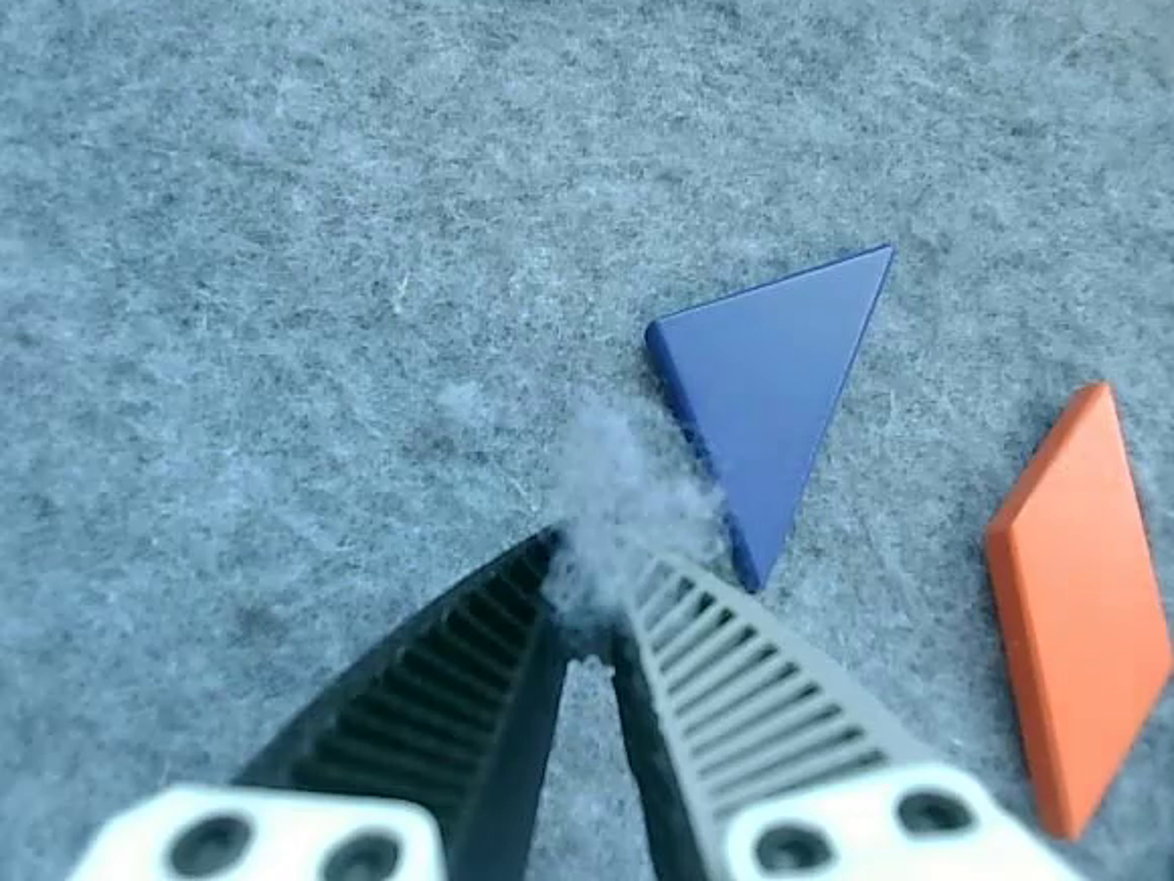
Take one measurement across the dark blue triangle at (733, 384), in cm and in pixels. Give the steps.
Physical span ≈ 3.1 cm
Edges: (648, 353), (830, 421)
Span in pixels = √((830 − 648)² + (421 − 353)²) = 194 px
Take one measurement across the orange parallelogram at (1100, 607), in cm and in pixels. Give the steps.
Physical span ≈ 2.7 cm
Edges: (998, 628), (1161, 596)
Span in pixels = √((1161 − 998)² + (628 − 596)²) = 166 px
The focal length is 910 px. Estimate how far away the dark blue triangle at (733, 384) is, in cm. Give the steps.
Distance from the camera = focal length × physical span ÷ span in pixels = 910 × 3.1 ÷ 194 = 14.5 cm
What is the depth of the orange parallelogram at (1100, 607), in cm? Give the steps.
Distance from the camera = focal length × physical span ÷ span in pixels = 910 × 2.7 ÷ 166 = 14.8 cm
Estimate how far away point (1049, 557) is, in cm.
14.5
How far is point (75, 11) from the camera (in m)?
0.15
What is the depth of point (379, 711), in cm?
8.9
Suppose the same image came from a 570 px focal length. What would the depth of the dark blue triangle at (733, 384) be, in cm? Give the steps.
Distance from the camera = focal length × physical span ÷ span in pixels = 570 × 3.1 ÷ 194 = 9.1 cm
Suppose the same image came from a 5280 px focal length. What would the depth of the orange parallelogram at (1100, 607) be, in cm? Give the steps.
Distance from the camera = focal length × physical span ÷ span in pixels = 5280 × 2.7 ÷ 166 = 85.9 cm
